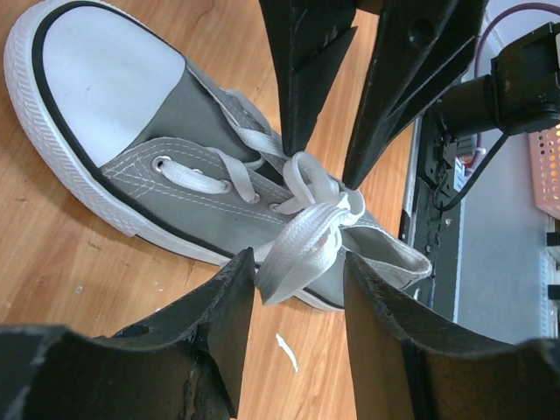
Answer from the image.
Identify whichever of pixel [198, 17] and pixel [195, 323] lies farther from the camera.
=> Pixel [198, 17].
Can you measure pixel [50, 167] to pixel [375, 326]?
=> Roughly 0.150 m.
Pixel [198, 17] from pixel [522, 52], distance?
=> Roughly 0.307 m.
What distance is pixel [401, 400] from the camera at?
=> Roughly 0.064 m.
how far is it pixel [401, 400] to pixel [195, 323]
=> Roughly 0.043 m.
